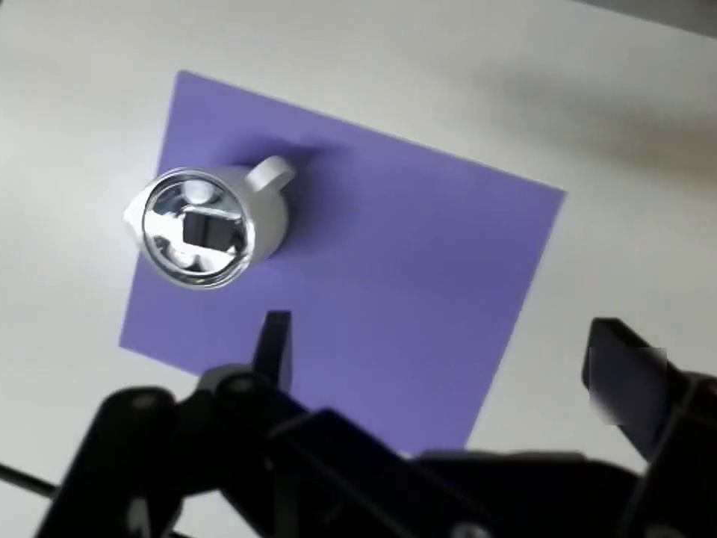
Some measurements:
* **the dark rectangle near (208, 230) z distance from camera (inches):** 14.8
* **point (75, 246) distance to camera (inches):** 19.5
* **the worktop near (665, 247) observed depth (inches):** 17.2
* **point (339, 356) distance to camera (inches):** 19.2
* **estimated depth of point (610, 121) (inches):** 16.7
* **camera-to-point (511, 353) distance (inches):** 18.4
